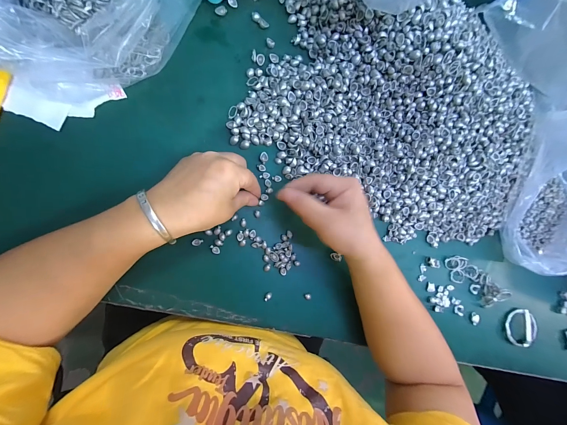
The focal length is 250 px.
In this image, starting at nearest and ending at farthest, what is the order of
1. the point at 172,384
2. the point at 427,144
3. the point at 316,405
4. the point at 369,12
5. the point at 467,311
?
1. the point at 172,384
2. the point at 316,405
3. the point at 369,12
4. the point at 427,144
5. the point at 467,311

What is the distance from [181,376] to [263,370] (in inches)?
3.14

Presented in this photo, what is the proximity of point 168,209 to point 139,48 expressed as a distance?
194 millimetres

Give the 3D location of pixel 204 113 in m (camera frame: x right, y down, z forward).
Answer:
(-0.095, -0.118, 0.295)

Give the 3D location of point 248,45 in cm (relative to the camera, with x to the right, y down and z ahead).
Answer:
(-4.4, -21.0, 31.1)

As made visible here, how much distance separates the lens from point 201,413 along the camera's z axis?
6.97 inches

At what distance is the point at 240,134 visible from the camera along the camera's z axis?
301 millimetres

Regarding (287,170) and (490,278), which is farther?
(490,278)

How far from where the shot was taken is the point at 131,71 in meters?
0.269

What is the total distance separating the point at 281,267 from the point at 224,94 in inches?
8.79

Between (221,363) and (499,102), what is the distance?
46.4 centimetres

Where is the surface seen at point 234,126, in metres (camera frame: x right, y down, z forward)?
(-0.058, -0.103, 0.296)

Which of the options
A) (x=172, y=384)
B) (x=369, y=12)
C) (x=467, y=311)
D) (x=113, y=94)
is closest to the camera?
(x=172, y=384)

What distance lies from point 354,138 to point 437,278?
0.802ft

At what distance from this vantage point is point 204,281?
0.287m

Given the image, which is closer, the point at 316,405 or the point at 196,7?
the point at 316,405

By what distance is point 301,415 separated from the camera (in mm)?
211

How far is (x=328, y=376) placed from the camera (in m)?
0.251

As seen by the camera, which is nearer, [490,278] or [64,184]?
[64,184]

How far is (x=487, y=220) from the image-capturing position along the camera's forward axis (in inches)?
15.06

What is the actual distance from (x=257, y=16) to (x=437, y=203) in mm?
348

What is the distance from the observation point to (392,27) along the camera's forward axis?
0.307 meters

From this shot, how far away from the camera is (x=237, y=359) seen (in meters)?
0.231
